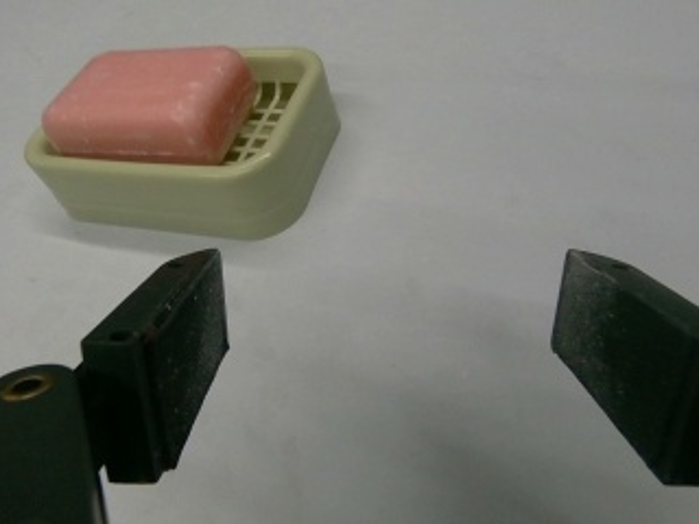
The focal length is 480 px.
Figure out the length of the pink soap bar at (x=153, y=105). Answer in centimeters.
Roughly 8.1 centimeters
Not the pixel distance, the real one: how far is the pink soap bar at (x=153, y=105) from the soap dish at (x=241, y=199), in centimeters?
Roughly 5.1 centimeters
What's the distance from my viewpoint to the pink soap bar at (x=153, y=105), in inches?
Roughly 7.1 inches
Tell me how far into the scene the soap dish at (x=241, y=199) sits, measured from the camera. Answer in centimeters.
Roughly 17.4 centimeters
